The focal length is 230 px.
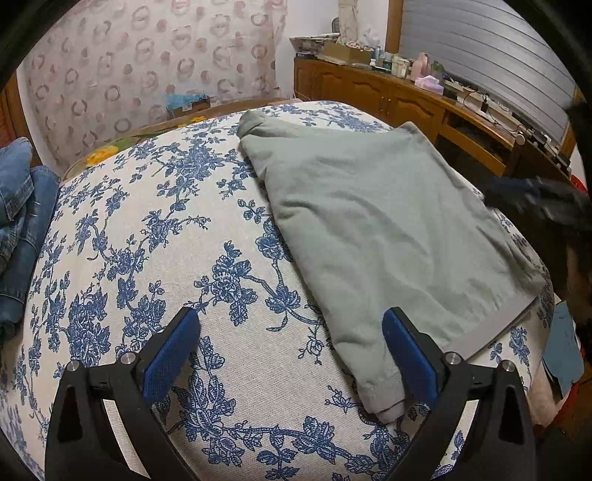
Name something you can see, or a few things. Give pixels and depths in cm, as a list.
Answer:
- grey-green pants (376, 229): 14.1 cm

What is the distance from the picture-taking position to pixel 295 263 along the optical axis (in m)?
0.135

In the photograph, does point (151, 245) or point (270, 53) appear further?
point (270, 53)

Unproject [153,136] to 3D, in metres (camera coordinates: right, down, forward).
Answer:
(-0.678, -0.553, 0.887)

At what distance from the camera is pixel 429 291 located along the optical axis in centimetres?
12.0

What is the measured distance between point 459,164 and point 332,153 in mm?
1374

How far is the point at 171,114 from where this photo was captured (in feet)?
4.386

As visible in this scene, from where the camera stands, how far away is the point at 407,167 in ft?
0.649

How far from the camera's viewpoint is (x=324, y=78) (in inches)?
55.06

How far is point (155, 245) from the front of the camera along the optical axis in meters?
0.141

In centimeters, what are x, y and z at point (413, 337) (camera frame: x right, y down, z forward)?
(5.0, 3.7, 8.0)

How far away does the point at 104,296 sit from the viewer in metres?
0.114

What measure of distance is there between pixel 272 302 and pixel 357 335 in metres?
0.048

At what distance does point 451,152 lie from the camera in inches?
39.63

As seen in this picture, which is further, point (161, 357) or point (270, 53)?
point (270, 53)

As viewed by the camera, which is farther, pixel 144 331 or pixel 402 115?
pixel 402 115

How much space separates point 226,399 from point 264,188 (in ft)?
0.495

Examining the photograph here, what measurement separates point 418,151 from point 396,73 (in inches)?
60.94
